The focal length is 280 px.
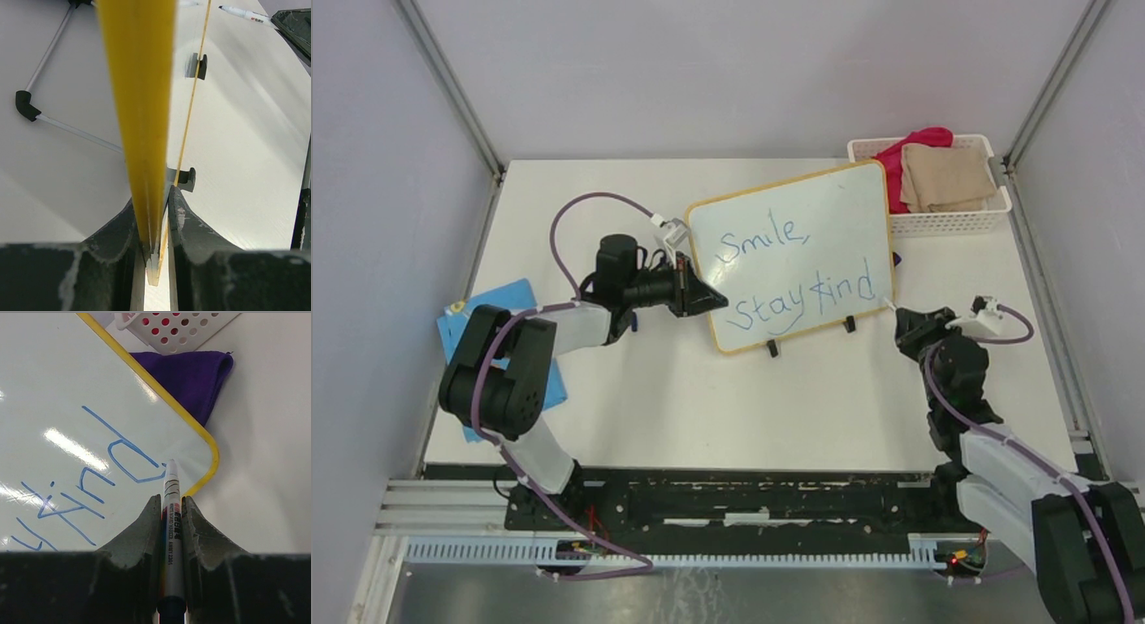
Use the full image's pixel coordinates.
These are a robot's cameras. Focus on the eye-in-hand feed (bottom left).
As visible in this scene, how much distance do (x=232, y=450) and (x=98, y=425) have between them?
4.68 inches

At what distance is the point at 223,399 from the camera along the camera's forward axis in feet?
0.915

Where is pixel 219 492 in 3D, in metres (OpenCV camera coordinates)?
(0.057, 0.021, 0.245)

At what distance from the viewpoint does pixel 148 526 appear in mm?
100

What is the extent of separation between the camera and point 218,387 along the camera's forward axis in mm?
273

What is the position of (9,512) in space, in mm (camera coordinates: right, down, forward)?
(-133, 40, 265)

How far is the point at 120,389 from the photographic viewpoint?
0.695 feet

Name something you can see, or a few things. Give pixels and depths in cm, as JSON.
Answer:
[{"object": "white marker", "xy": [172, 520], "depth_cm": 11.8}, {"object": "purple cloth", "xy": [190, 377], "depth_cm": 28.9}]

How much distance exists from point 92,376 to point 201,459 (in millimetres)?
104

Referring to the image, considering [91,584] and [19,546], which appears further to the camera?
[19,546]

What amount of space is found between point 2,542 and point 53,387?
0.529 ft

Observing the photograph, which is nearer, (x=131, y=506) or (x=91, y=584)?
(x=91, y=584)

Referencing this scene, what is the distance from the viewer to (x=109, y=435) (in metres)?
0.226

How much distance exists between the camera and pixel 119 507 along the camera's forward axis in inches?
9.74

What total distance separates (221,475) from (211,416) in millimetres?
67

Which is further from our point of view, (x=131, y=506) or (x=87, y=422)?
(x=131, y=506)

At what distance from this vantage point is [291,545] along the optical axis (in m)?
0.189

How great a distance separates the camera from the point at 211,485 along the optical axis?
25.3 centimetres
